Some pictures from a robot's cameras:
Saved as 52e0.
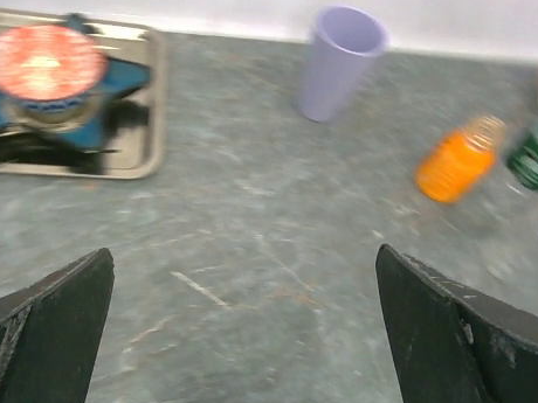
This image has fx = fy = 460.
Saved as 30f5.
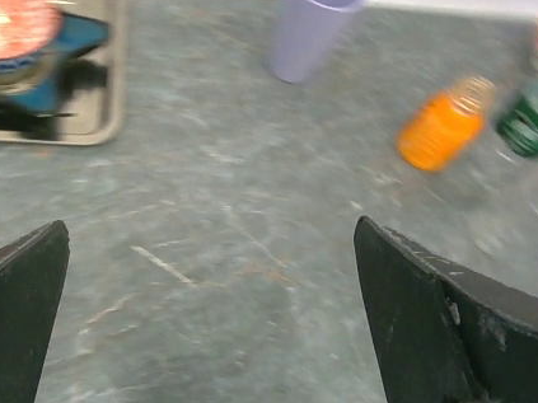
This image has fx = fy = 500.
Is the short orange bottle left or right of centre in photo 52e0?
right
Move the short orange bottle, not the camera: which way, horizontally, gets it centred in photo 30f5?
left
